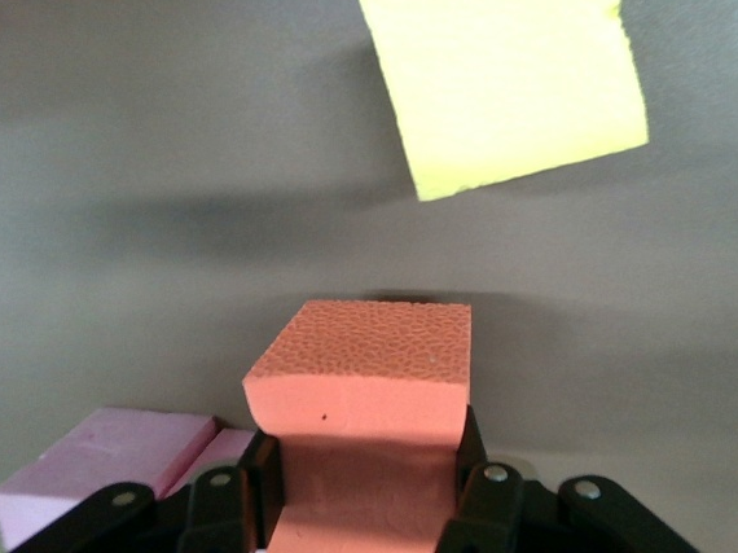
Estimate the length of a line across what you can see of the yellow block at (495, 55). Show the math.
Actual size ≈ 5.8 cm
Edge pixels: (386, 84), (622, 22)
Apparent size = √((622 - 386)² + (84 - 22)²) = 244 px
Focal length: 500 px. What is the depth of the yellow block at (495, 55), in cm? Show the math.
Distance from the camera = focal length · actual size / apparent size = 500 · 5.8 / 244 = 11.9 cm
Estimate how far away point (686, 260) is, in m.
0.185
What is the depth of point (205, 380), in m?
0.236
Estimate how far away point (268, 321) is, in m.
0.222
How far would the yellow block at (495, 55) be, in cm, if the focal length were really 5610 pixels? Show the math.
Distance from the camera = focal length · actual size / apparent size = 5610 · 5.8 / 244 = 133.4 cm
